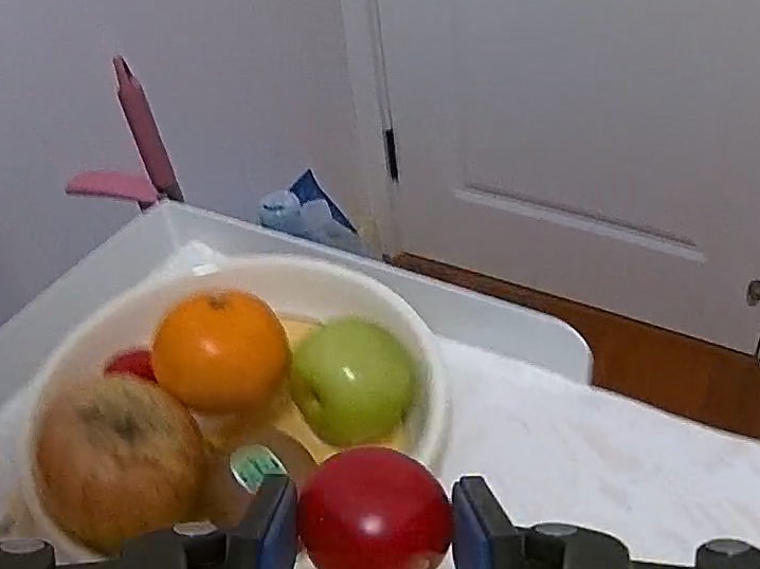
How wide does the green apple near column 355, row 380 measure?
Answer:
52 mm
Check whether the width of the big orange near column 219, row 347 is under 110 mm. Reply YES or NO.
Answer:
YES
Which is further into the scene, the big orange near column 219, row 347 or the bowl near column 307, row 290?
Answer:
the bowl
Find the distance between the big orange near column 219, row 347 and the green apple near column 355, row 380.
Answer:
59 mm
